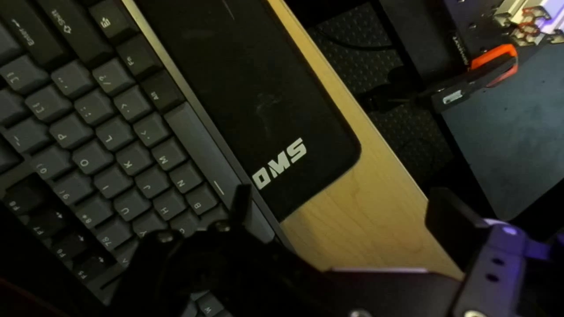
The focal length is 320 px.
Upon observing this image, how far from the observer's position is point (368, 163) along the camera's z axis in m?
0.272

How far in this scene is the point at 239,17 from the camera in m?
0.220

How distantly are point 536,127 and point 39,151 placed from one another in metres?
0.442

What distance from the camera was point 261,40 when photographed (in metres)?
0.227

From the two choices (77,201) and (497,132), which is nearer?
(77,201)

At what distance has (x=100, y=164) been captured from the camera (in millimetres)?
195

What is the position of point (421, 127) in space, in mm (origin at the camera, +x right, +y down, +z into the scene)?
(487, -114, 1128)

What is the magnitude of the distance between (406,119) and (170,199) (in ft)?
3.417

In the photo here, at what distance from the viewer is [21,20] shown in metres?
0.174

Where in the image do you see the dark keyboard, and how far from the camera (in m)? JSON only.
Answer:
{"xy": [110, 153], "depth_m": 0.201}

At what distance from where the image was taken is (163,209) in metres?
0.211

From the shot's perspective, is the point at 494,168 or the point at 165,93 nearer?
the point at 165,93

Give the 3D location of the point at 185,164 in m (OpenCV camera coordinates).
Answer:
(-0.063, 0.003, 0.212)

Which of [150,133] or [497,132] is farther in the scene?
[497,132]

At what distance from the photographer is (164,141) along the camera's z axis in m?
0.208

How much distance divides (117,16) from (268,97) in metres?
0.106

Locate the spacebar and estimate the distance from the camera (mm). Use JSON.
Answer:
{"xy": [198, 147], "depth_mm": 211}

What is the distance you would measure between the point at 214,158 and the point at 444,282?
0.158m

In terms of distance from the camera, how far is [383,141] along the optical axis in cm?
27.0
